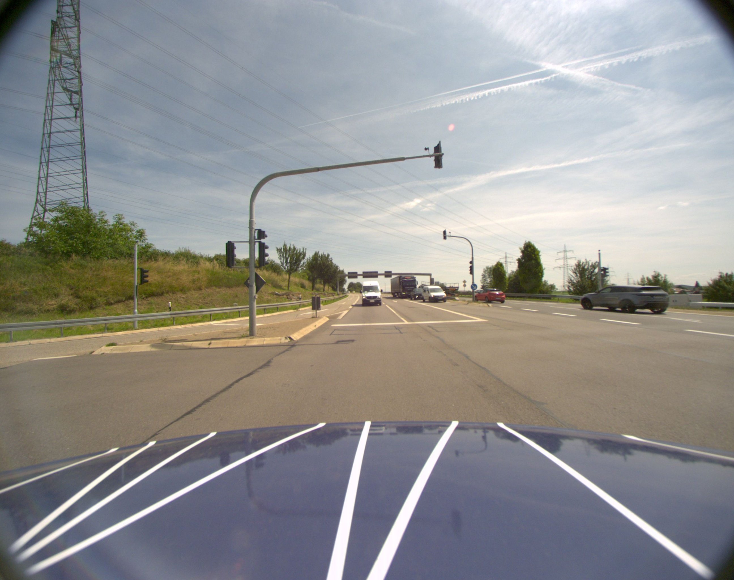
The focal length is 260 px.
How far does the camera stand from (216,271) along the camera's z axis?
24007mm

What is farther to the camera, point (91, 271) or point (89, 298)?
point (91, 271)

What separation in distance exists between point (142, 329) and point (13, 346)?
155 inches

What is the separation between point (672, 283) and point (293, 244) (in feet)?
180

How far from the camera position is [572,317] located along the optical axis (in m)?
13.7

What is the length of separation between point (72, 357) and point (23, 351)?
4224mm

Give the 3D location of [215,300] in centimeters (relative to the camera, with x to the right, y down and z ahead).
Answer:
(-1198, 61, 2015)

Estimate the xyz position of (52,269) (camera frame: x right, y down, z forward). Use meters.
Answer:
(-20.88, -1.56, 17.03)

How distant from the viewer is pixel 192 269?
2199 cm

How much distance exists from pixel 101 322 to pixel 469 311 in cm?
2028

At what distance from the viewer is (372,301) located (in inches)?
1011

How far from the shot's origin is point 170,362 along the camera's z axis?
21.7 ft

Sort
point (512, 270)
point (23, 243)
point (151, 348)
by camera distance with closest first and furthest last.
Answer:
1. point (151, 348)
2. point (23, 243)
3. point (512, 270)

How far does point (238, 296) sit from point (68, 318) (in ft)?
33.0

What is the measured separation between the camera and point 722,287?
102 feet

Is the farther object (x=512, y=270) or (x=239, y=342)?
(x=512, y=270)

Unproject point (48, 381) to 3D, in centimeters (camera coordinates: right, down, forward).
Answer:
(-669, 184, 539)

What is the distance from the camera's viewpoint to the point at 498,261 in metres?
51.9

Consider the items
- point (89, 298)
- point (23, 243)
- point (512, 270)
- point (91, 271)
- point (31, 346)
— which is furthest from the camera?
point (512, 270)

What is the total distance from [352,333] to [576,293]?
3419 cm

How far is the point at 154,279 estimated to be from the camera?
1877 cm

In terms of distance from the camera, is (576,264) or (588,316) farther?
(576,264)

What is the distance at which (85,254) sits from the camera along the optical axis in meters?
18.4
